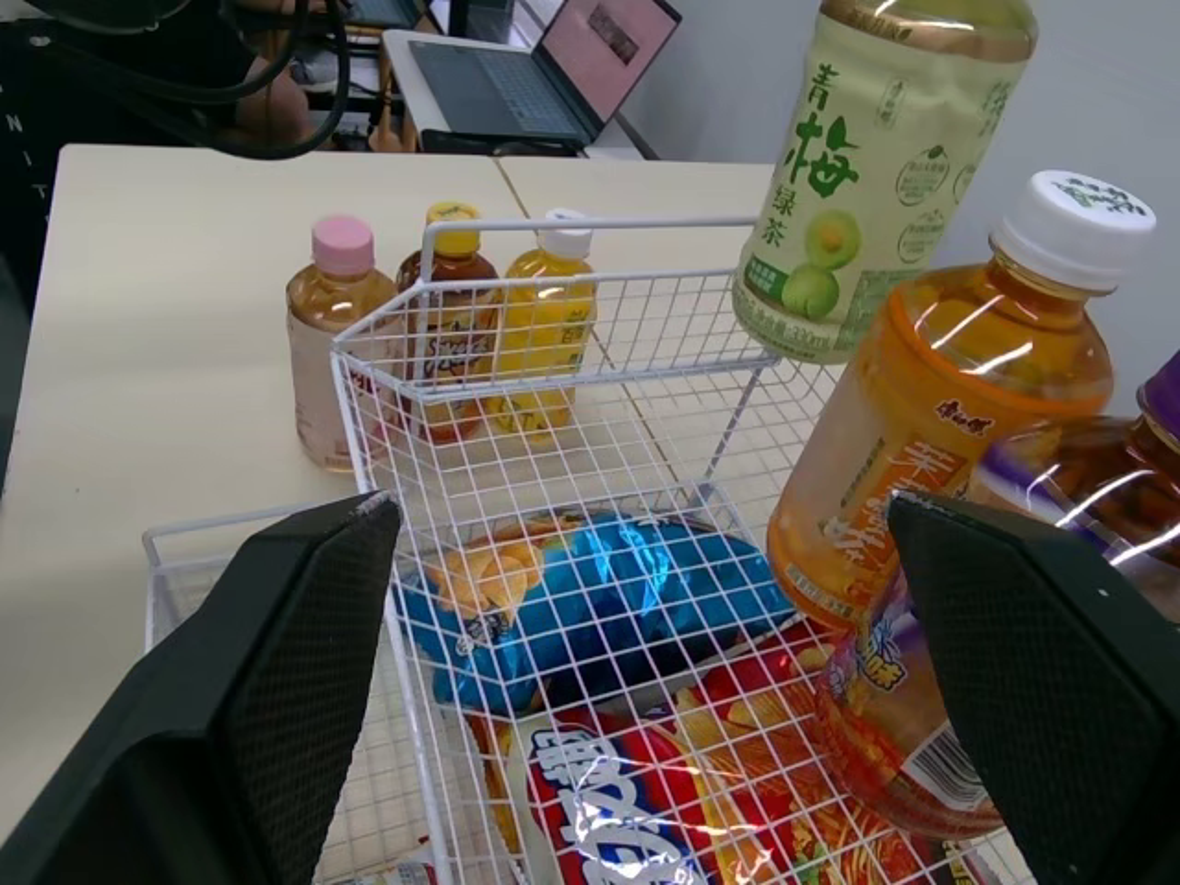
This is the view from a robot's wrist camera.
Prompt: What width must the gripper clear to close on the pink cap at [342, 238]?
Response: 0.030 m

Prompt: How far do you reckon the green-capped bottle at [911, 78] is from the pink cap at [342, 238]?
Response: 0.279 m

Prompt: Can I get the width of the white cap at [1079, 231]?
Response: 0.033 m

